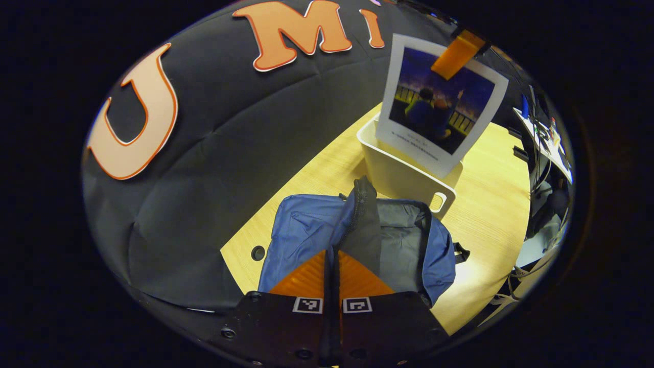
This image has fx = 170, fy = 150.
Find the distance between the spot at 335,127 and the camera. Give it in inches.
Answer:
23.5 inches
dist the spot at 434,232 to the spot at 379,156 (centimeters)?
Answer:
22.0 centimeters
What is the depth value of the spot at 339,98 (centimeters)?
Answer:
51.4 centimeters
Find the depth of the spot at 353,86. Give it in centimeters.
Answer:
51.1 centimeters
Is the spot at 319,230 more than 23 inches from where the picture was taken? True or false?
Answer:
False
